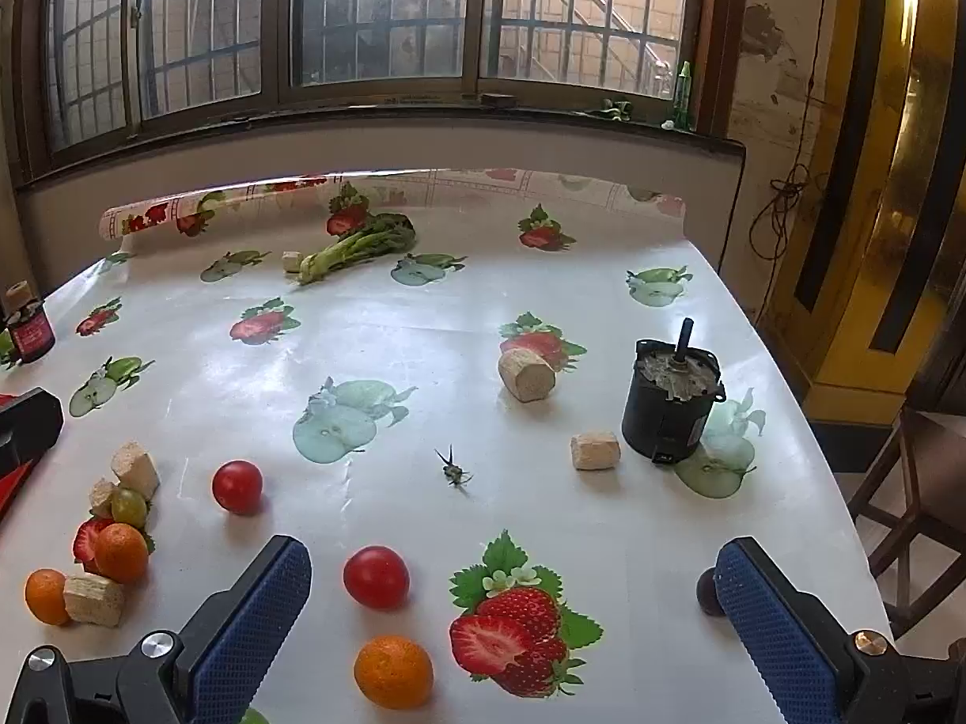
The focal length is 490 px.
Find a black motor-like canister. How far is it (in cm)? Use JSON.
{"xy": [669, 399], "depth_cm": 28.8}
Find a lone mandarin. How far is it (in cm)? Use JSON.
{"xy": [393, 672], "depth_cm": 17.4}
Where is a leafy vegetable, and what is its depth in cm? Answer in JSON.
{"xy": [357, 247], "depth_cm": 52.8}
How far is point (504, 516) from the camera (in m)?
0.278
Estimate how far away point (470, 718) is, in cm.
18.4
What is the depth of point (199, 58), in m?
1.144
